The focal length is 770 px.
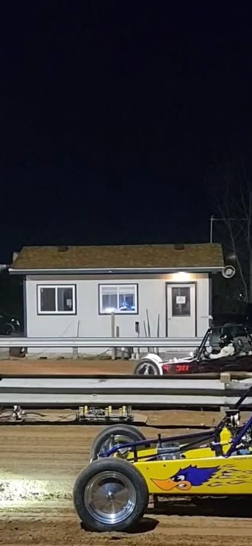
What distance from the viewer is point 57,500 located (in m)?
7.22

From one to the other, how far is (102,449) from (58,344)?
13.5 metres

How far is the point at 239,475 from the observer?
19.5ft

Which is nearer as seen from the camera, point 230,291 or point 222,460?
point 222,460

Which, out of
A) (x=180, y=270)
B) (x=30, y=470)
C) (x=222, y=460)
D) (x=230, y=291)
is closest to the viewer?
(x=222, y=460)

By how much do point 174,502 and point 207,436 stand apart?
87 centimetres

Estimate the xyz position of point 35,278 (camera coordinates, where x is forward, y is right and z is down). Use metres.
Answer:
(27.36, -3.17, 0.22)

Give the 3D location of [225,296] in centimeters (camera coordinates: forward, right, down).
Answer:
(4152, 533, 129)

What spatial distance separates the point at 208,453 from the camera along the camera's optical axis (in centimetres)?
613

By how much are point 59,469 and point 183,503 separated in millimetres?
1844

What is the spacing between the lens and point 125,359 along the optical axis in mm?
23101

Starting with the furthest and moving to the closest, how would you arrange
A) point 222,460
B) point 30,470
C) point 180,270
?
1. point 180,270
2. point 30,470
3. point 222,460

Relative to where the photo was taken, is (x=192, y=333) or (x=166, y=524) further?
(x=192, y=333)

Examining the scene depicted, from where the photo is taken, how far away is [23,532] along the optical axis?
6.26 m

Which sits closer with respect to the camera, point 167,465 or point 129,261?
point 167,465

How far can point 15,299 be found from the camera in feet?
139

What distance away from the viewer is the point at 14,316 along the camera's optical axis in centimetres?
4121

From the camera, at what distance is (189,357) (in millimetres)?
15632

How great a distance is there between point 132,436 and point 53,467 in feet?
5.09

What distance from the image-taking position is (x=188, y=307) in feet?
88.9

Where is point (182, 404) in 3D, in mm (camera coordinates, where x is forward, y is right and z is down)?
(10165, 745, 1750)

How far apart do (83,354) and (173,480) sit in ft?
63.5

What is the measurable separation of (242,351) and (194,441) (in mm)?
8703
